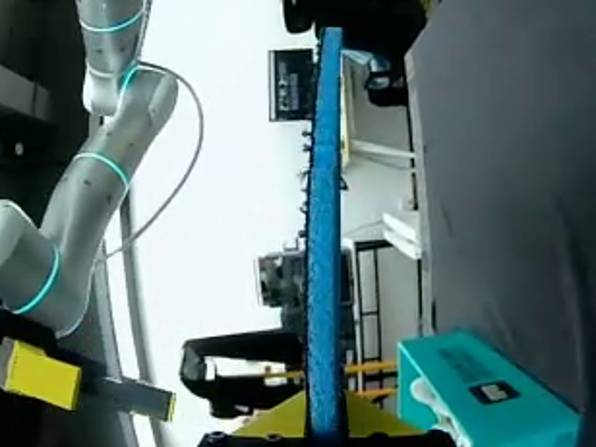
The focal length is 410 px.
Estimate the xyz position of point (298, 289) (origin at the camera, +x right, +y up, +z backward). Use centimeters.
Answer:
(0.5, -45.2, -278.9)

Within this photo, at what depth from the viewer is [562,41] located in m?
0.354

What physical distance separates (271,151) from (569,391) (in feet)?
9.791

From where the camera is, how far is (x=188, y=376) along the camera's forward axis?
2262 millimetres

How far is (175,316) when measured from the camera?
3235 mm

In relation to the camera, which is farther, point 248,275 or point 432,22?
point 248,275

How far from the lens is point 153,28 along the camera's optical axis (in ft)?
10.443

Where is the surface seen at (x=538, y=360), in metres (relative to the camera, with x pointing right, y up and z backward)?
(0.314, -0.180, -0.447)

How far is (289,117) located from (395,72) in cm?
102.8

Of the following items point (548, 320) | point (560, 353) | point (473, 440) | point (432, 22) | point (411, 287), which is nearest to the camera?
point (473, 440)

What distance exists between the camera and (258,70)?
3197mm

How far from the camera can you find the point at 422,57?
0.862m

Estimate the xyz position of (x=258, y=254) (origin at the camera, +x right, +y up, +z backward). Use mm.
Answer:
(-314, -243, -3216)

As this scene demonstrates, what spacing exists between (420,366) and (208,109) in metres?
3.012

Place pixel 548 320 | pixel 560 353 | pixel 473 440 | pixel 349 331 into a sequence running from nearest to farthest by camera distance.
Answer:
1. pixel 473 440
2. pixel 560 353
3. pixel 548 320
4. pixel 349 331

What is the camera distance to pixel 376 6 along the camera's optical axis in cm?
195.9

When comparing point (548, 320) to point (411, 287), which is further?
point (411, 287)

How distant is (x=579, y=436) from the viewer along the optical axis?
1.101 ft

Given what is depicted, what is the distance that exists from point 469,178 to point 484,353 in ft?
0.987

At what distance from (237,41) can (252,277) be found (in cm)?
196.9

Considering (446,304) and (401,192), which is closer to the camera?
(446,304)

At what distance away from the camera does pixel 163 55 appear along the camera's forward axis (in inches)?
125.58

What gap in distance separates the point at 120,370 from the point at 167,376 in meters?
0.549
